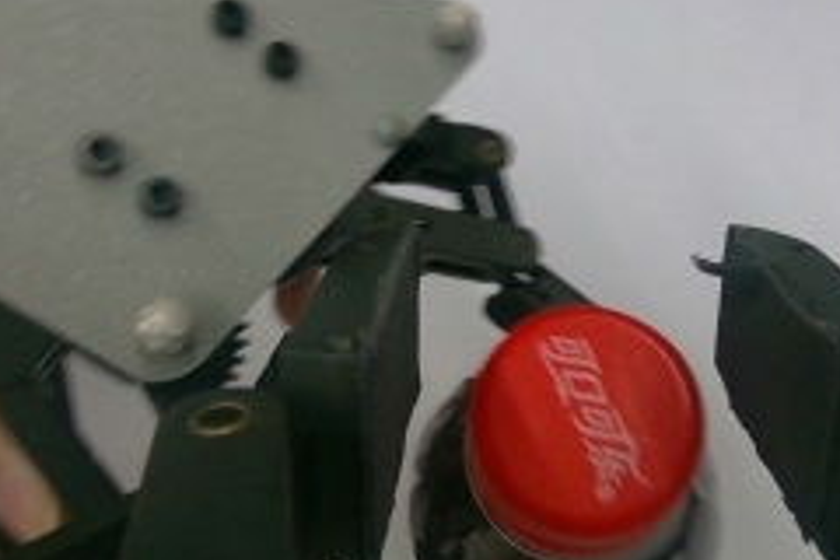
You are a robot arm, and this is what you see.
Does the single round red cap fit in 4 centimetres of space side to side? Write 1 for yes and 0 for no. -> 1
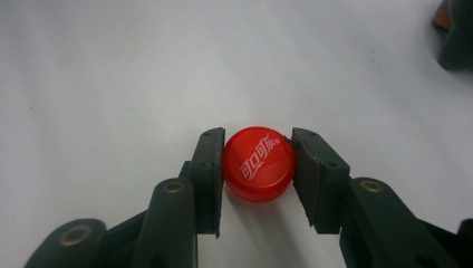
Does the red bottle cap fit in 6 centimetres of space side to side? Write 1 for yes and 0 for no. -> 1
